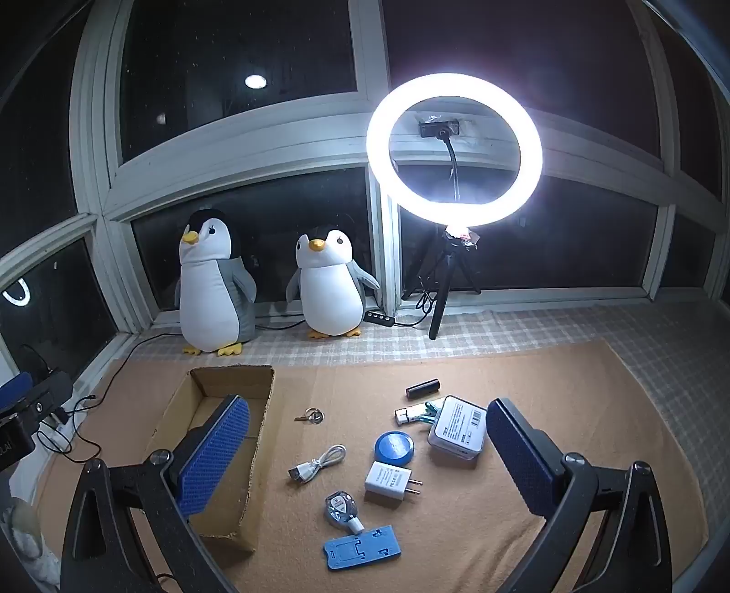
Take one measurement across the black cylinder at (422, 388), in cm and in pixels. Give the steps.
True size ≈ 5.6 cm
Edges: (405, 395), (440, 383)
Size in pixels = √((440 - 405)² + (395 - 383)²) = 37 px
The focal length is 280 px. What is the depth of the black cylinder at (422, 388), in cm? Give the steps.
Distance from the camera = focal length · true size / size in pixels = 280 · 5.6 / 37 = 42.4 cm
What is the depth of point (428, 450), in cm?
33.1
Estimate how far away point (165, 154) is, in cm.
40.9
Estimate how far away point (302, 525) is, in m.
0.251
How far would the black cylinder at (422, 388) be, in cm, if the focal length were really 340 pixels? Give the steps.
Distance from the camera = focal length · true size / size in pixels = 340 · 5.6 / 37 = 51.5 cm
